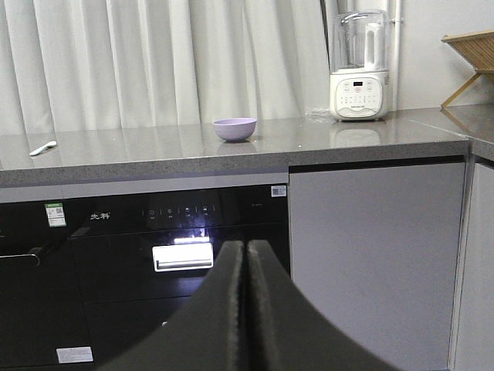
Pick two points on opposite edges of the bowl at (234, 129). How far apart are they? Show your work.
Physical size ~ 11.4 cm
Opposite edges: (214, 129), (254, 129)
Size in pixels = 254 - 214 = 40 px
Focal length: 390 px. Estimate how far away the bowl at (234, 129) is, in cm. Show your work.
Depth = focal length * physical size / size in pixels = 390 * 11.4 / 40 = 111.2 cm
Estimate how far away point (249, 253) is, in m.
0.108
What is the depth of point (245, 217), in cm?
103.5
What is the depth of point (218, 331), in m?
0.070
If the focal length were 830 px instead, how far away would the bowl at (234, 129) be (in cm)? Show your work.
Depth = focal length * physical size / size in pixels = 830 * 11.4 / 40 = 236.6 cm
